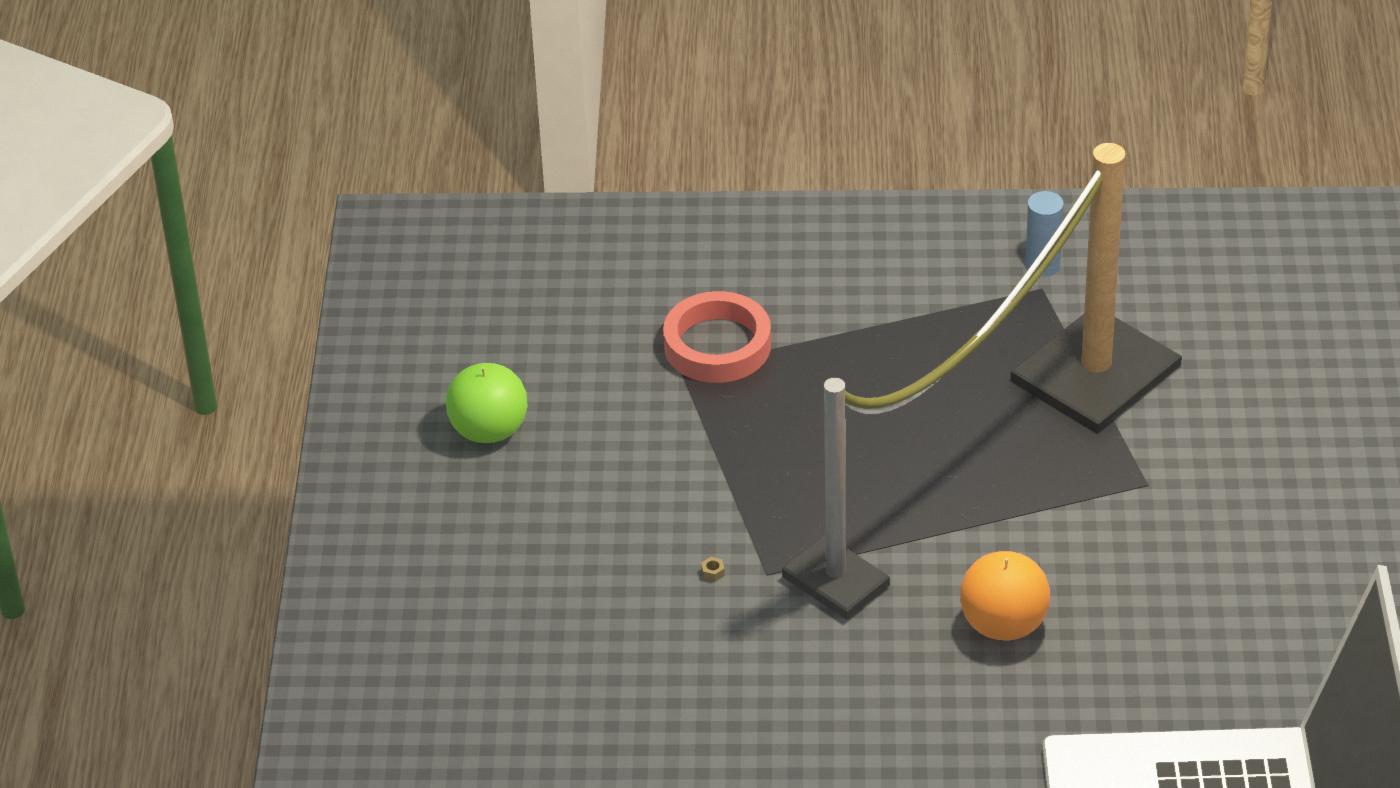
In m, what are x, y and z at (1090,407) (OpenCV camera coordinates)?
(0.365, 0.013, 3.469)

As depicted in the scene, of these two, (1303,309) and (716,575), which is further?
(1303,309)

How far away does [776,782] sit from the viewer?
10.416ft

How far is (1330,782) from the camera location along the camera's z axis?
10.137ft

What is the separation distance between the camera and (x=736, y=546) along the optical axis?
337.6 cm

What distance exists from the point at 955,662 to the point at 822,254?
55.1 centimetres

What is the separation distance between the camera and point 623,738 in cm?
321.5

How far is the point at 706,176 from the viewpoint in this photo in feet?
15.675

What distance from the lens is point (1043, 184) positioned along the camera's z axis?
4.747 m

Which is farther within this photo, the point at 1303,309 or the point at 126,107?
the point at 126,107

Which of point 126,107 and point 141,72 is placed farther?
point 141,72

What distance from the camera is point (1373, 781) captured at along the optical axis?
298.8cm

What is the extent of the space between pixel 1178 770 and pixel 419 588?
70.3 cm

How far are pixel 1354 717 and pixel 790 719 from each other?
0.491m

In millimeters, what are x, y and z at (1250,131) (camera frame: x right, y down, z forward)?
(713, -340, 4809)

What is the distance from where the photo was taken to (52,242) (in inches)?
159.24

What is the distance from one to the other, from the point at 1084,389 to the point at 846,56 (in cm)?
153.4
